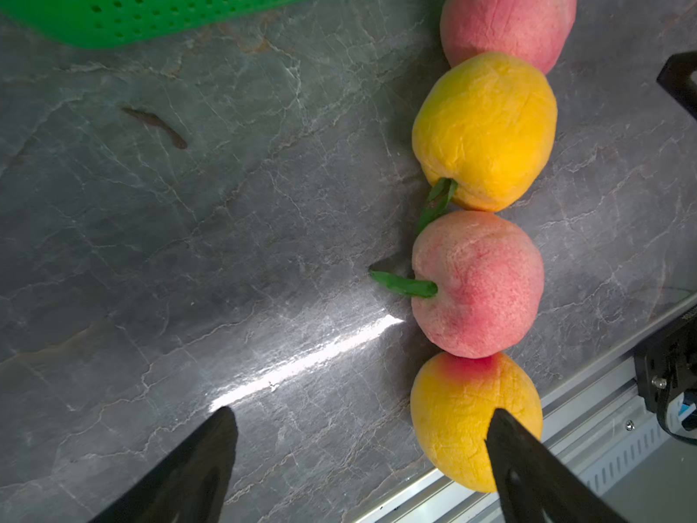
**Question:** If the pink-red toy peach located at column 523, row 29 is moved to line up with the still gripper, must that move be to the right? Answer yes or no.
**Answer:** No.

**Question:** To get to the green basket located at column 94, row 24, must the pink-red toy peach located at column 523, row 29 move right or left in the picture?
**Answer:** Left.

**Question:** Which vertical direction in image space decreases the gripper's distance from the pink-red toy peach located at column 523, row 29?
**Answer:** Up.

